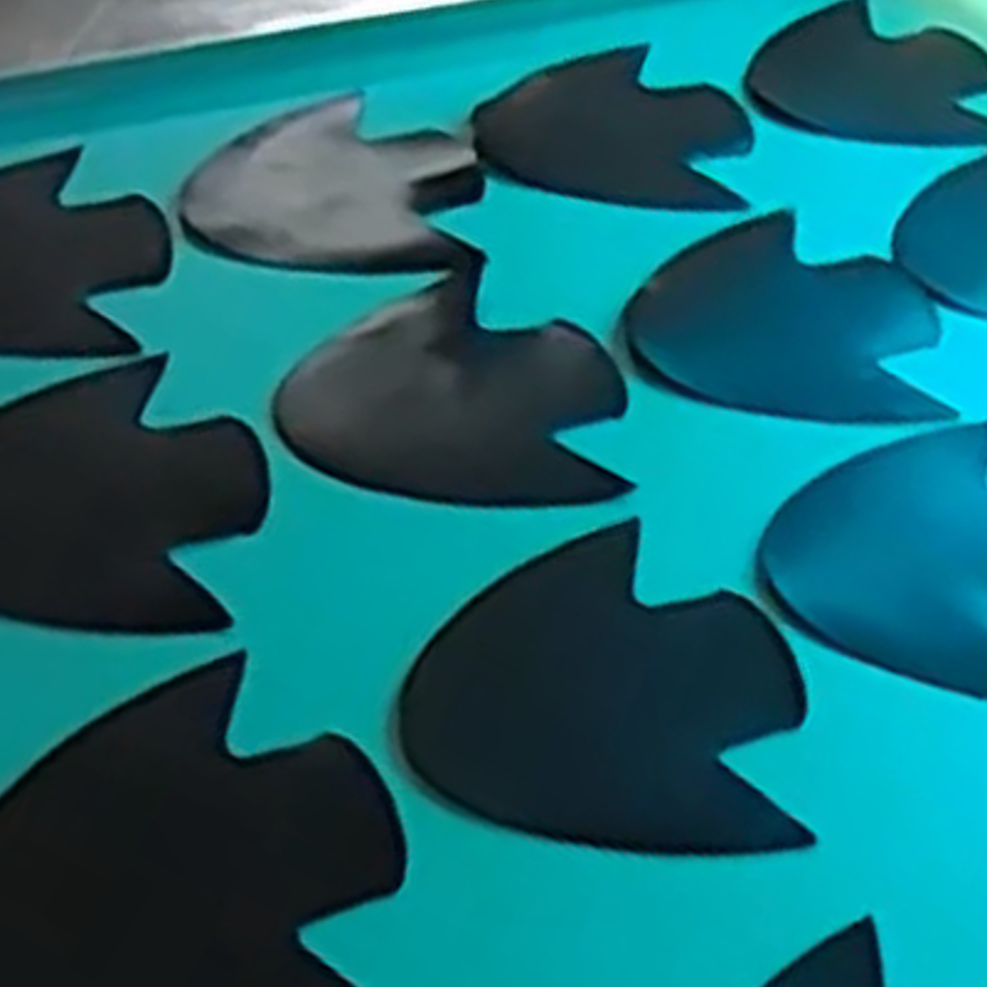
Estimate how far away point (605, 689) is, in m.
0.899
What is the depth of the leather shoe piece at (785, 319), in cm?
114.1
